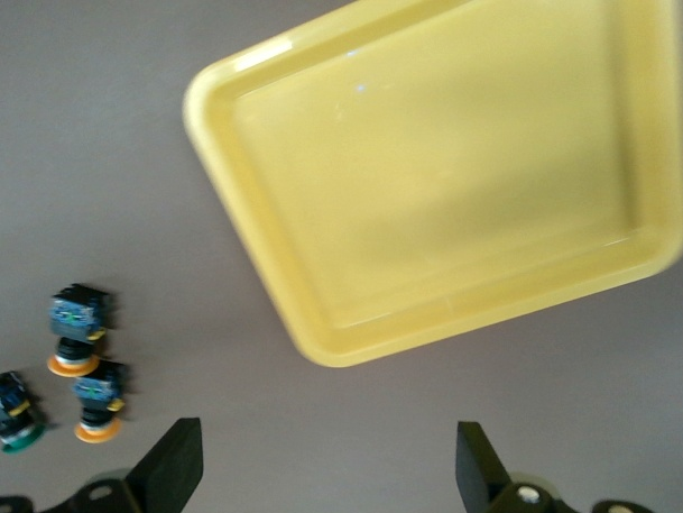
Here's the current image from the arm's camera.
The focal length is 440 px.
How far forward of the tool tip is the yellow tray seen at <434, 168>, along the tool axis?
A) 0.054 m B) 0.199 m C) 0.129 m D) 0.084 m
B

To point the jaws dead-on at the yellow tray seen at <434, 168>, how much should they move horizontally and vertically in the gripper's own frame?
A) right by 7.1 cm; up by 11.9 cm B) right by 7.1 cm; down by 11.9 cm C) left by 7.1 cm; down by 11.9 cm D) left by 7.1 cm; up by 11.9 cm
A

